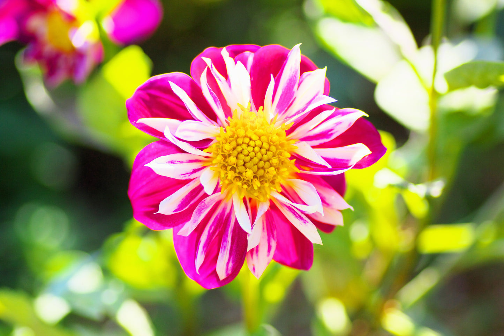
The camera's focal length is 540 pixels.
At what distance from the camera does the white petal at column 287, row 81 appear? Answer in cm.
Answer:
About 16.4 cm
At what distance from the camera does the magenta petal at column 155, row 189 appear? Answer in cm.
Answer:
About 16.6 cm
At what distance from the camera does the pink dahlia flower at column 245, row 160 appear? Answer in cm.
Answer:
About 17.0 cm
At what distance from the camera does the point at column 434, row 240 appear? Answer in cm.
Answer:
About 23.8 cm
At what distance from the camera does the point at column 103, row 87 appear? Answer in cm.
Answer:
About 24.2 cm
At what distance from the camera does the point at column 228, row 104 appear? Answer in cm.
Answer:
About 16.9 cm
